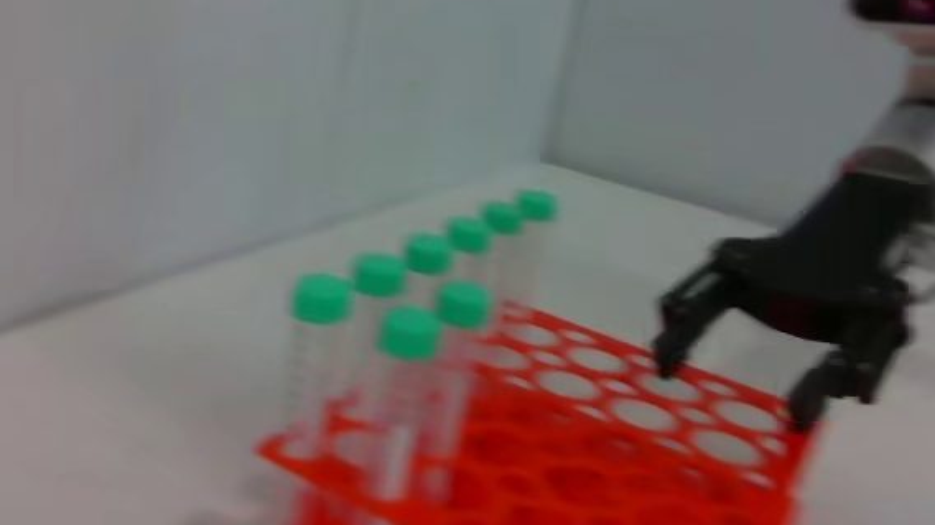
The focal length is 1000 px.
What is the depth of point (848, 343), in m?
0.418
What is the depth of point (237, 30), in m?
0.603
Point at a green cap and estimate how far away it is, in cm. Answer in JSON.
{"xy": [410, 334], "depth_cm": 33.4}
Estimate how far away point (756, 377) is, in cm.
61.6
